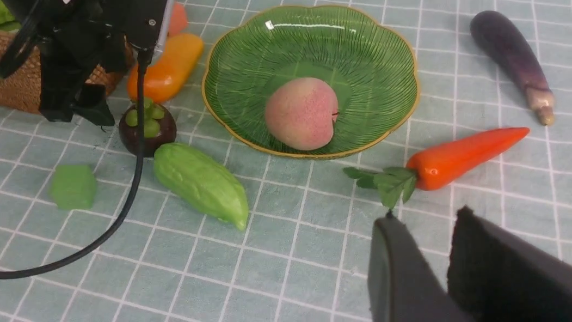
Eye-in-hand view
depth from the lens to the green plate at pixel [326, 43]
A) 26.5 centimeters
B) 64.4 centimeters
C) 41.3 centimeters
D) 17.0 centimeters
B) 64.4 centimeters
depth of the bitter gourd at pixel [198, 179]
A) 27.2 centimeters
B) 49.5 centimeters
B) 49.5 centimeters
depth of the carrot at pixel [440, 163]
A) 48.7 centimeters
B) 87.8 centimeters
A) 48.7 centimeters
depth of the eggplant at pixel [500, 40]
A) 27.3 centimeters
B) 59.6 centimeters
B) 59.6 centimeters
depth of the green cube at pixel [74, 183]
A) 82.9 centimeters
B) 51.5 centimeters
B) 51.5 centimeters
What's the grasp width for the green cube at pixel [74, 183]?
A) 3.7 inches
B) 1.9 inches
B) 1.9 inches
